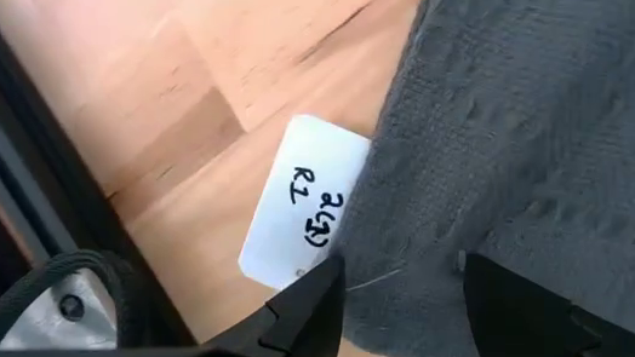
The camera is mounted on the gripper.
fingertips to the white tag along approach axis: 2.1 cm
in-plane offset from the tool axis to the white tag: 3.3 cm to the left, then 1.4 cm up
